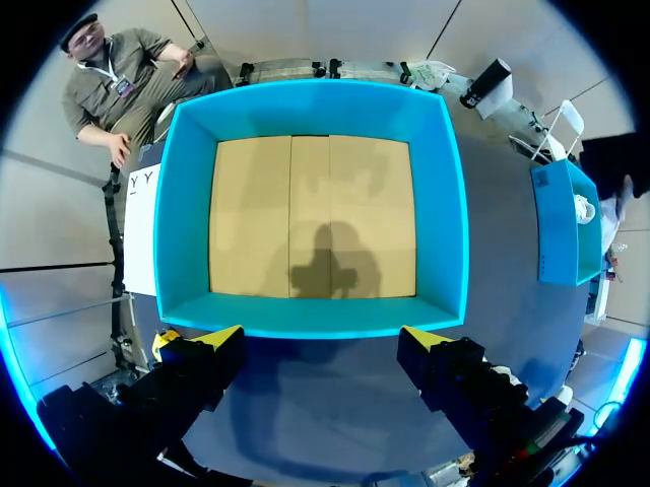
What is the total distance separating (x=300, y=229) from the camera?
1.111 ft

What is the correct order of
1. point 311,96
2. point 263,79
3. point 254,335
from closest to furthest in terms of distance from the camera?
point 254,335, point 311,96, point 263,79

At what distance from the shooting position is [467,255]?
0.205 metres

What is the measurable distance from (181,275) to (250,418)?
351 mm

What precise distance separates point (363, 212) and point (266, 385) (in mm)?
365

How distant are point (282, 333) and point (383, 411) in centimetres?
33.9

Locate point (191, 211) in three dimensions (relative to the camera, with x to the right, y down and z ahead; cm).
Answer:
(-20.2, -5.7, 28.2)

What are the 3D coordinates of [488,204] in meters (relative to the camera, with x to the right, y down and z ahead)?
(0.346, -0.093, 0.346)

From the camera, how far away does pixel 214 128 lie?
11.24 inches

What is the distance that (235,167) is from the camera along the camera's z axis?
0.336 meters

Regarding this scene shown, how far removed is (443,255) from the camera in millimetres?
254

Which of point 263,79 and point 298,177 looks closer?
point 298,177

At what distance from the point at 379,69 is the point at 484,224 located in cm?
148.5

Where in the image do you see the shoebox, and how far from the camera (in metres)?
(305, 108), 0.259 metres

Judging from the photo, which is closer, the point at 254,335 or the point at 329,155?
the point at 254,335

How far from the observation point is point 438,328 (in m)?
0.203

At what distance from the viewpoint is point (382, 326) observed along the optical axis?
21.4 cm

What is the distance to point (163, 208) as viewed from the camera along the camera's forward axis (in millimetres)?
213
